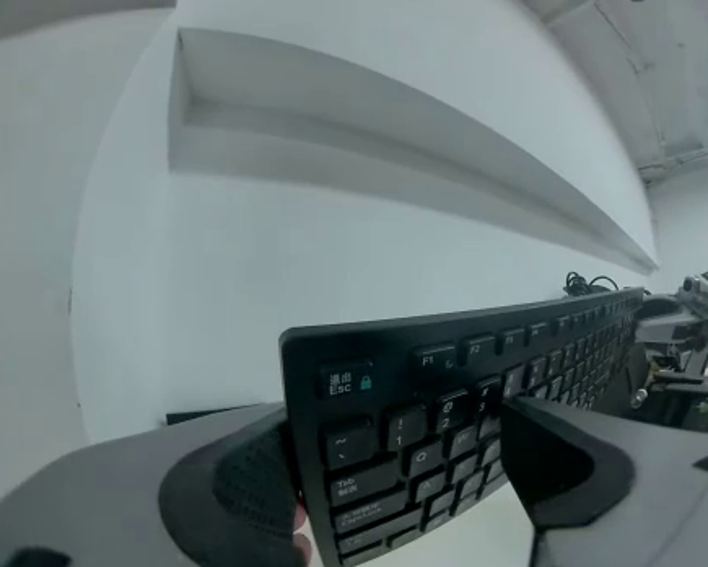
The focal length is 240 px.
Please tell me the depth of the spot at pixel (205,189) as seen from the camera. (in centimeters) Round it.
about 38 cm
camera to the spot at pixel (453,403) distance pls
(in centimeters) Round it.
about 9 cm
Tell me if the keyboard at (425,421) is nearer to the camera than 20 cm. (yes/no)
yes
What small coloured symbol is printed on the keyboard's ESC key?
A green padlock
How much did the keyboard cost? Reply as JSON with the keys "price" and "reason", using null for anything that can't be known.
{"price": null, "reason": "The photo can't tell what the keyboard cost."}
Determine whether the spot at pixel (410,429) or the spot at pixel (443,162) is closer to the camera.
the spot at pixel (410,429)
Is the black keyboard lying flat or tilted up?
The keyboard is tilted up between the gripper's jaws.
